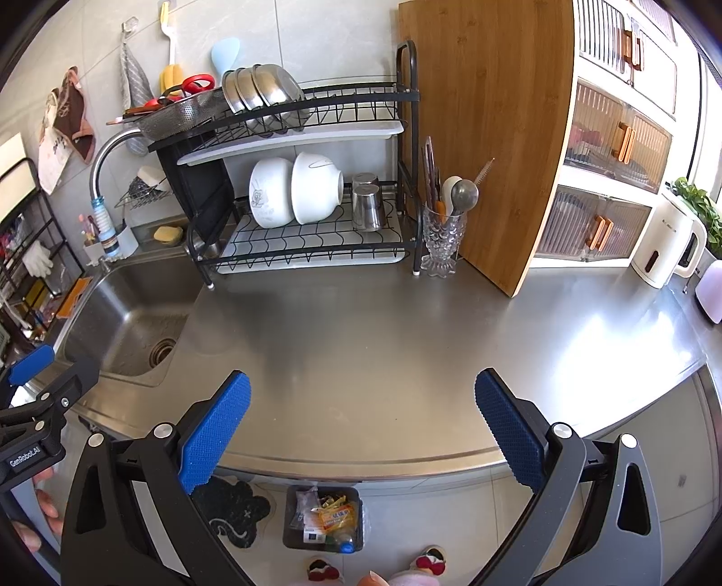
* **pixel (401, 360) distance to camera (centimeters):** 37.5
* **d_depth(pixel (211, 237), pixel (445, 101)) (centimeters):** 14.6
* **pixel (201, 195)-to-pixel (384, 512) depth gap (centimeters):** 33.5
* **greater camera distance (pixel (501, 482), pixel (175, 186)):** pixel (501, 482)
* **range pixel (401, 360) to pixel (384, 512) (centimeters):** 83.0
